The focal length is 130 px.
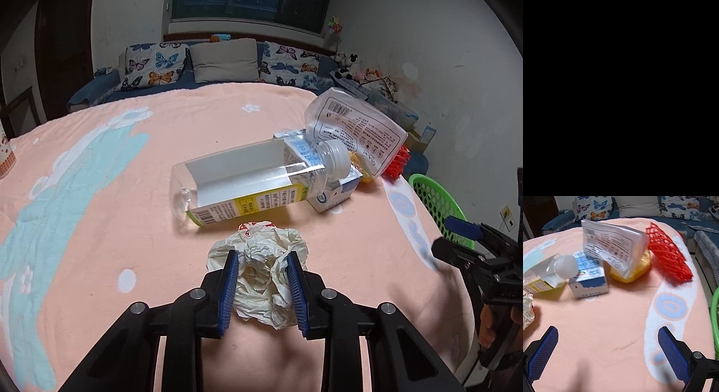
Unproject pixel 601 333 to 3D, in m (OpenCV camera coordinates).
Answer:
(-0.027, 0.058, 0.184)

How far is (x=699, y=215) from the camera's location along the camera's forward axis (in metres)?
1.40

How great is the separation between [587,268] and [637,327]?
0.13 m

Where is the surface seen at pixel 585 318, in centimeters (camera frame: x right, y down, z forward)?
(-5.8, 4.0, 20.3)

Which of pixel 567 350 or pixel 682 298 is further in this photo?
pixel 682 298

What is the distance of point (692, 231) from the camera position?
1.17 metres

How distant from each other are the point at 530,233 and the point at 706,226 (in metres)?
3.29

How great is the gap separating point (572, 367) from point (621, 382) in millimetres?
69

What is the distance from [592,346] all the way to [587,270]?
128 mm

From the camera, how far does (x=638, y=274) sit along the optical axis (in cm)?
23.0

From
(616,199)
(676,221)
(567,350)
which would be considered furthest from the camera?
(616,199)

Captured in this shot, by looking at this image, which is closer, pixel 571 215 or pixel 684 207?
pixel 684 207

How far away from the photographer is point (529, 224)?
2.00 m

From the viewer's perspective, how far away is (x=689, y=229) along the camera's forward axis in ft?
3.86

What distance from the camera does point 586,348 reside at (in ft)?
0.55

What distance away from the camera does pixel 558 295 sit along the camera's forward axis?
0.24 meters

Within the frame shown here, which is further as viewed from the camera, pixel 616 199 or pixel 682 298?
pixel 616 199

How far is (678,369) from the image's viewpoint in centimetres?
7.2

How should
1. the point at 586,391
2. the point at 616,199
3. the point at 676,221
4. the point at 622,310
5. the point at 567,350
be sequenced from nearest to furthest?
the point at 586,391 < the point at 567,350 < the point at 622,310 < the point at 676,221 < the point at 616,199

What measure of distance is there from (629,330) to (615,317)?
0.107 ft

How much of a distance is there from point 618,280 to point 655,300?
7.4 centimetres

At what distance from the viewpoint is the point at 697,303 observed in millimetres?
200

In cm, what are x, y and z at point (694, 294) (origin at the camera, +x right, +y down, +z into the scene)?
(13.7, 0.2, 21.3)
